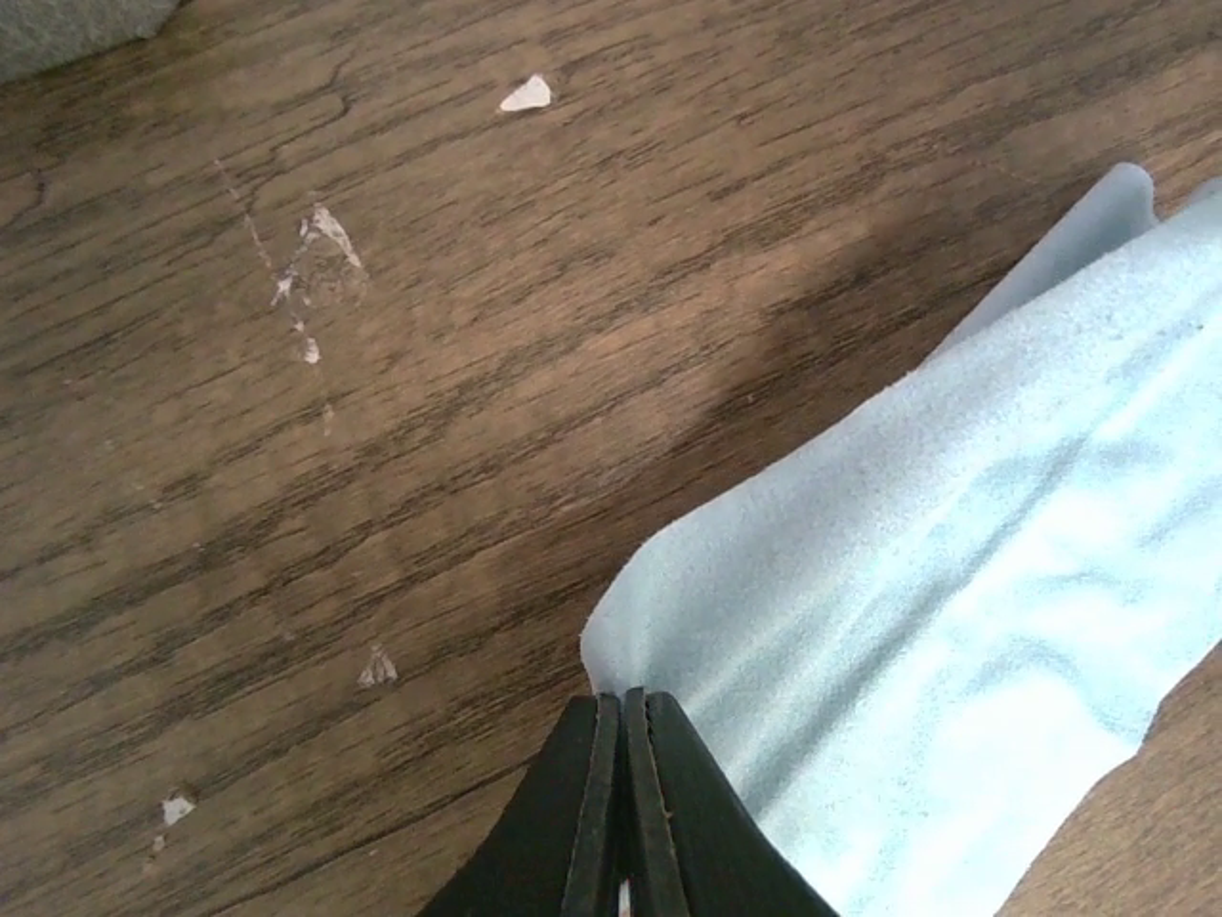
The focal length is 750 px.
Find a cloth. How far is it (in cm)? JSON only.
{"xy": [923, 629], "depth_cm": 11.4}
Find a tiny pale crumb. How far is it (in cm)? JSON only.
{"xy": [531, 94], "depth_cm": 11.5}
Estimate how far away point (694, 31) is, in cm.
11.8
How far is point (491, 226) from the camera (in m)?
0.113
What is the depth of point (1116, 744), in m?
0.119
